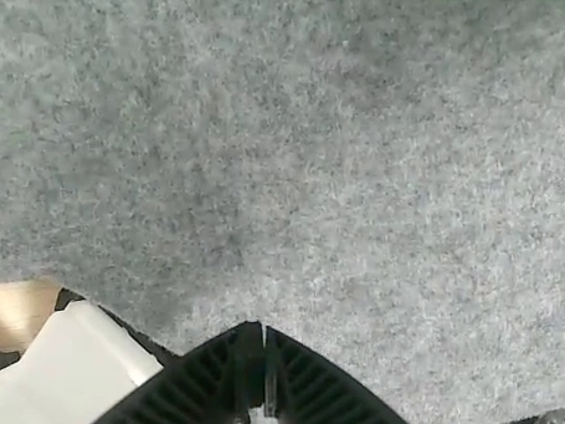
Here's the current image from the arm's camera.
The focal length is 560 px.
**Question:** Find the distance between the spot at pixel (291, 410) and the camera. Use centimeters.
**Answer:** 10.1 cm

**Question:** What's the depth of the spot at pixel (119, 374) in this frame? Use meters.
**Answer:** 0.196 m

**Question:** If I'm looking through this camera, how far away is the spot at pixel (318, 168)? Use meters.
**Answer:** 0.195 m

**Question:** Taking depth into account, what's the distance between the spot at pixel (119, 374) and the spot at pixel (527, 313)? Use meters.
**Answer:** 0.156 m

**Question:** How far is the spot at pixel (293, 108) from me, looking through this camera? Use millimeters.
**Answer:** 188 mm

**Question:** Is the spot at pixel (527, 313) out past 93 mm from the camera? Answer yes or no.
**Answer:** yes

